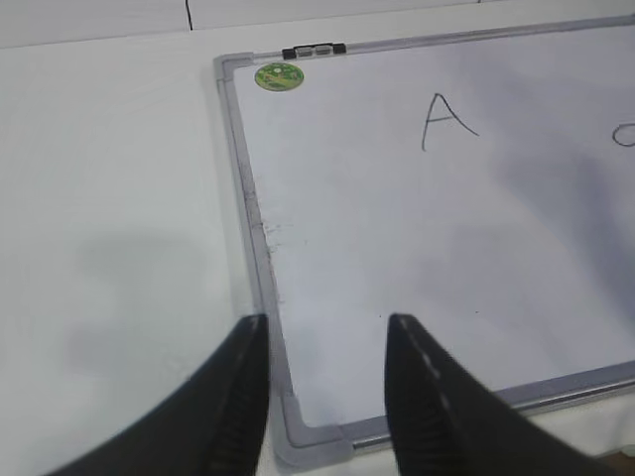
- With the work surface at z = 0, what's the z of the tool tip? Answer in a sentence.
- The drop is 20.6 cm.
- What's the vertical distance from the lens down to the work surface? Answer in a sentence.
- The camera is at 32.1 cm.
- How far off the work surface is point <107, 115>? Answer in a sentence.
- Its height is 0.0 cm.
